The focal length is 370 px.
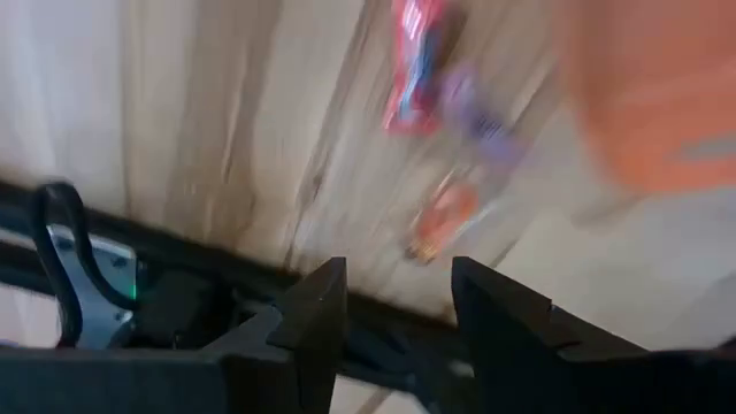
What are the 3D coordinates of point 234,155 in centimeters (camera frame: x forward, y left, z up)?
(20.6, 7.6, 3.0)

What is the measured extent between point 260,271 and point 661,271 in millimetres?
260

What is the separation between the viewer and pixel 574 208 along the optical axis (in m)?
0.215

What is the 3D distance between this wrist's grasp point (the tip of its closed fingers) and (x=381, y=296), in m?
0.159

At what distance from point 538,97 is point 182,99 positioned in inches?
7.02

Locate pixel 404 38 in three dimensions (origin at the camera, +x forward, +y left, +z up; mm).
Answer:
(166, -15, 77)

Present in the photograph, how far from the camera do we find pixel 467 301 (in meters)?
0.094

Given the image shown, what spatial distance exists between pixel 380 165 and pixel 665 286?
0.691ft

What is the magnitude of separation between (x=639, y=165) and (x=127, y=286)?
0.305 metres

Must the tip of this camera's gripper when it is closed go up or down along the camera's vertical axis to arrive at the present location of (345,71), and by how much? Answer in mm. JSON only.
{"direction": "up", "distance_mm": 85}

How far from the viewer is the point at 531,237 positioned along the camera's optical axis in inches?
9.01

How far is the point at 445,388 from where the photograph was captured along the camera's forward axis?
0.222m

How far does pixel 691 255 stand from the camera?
23.1cm

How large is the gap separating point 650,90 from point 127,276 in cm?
30.3

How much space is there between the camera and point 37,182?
0.728 ft

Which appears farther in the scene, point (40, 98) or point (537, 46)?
point (40, 98)

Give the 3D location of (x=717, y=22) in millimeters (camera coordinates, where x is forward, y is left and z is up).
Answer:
(158, -148, 81)

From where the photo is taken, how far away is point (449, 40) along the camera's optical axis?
0.168 meters

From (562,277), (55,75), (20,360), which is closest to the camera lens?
(20,360)

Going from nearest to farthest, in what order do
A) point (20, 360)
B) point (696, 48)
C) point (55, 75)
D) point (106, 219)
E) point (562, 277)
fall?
point (20, 360) < point (696, 48) < point (55, 75) < point (106, 219) < point (562, 277)

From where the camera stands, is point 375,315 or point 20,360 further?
point 375,315

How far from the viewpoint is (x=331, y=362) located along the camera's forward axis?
0.274 ft

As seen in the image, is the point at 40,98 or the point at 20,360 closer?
the point at 20,360

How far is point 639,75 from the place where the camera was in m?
0.172

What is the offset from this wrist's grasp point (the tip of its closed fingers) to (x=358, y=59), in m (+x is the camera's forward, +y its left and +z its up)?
(0.065, 0.016, 0.090)

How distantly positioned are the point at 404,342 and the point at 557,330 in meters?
0.188

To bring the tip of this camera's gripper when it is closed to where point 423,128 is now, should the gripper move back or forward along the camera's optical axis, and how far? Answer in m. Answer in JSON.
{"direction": "forward", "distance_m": 0.083}
